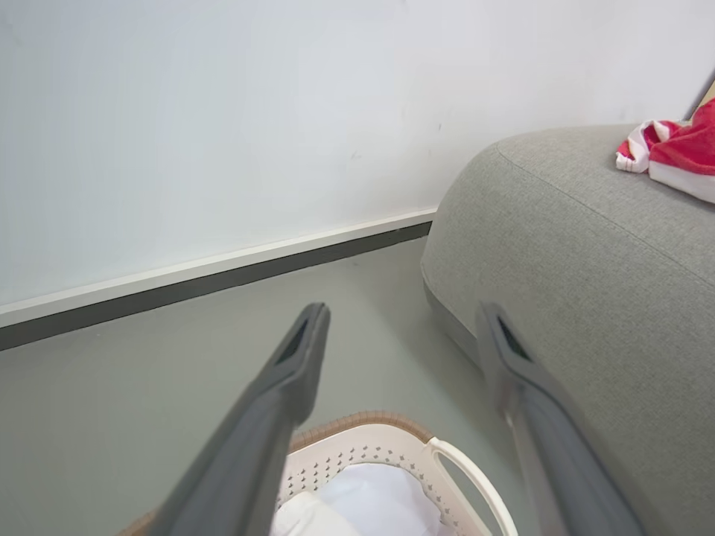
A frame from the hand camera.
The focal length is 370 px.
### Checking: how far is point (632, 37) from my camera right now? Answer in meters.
0.790 meters.

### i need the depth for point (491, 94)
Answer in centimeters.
69.1 centimeters.

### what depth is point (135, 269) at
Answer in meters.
0.553 meters.

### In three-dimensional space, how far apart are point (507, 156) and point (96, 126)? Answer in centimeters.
47.1 centimeters.

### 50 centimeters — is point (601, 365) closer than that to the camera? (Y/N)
Y.

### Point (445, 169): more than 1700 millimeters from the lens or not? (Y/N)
N.

